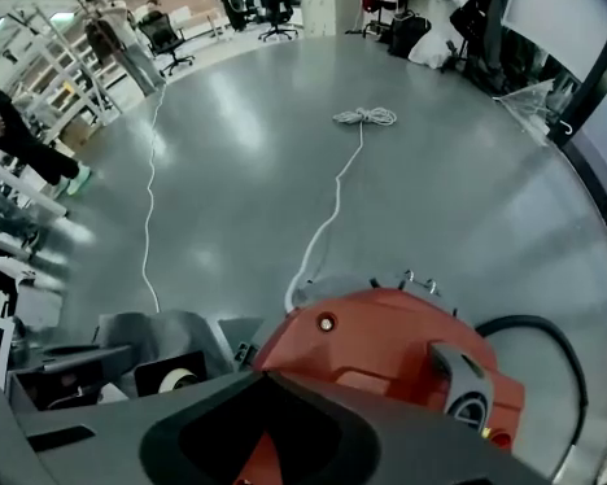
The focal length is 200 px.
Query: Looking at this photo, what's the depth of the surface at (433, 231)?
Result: I'd estimate 0.619 meters.
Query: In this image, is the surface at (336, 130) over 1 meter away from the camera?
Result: No
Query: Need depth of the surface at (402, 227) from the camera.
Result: It's roughly 0.624 meters from the lens.
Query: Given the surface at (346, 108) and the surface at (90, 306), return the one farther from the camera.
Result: I think the surface at (346, 108).
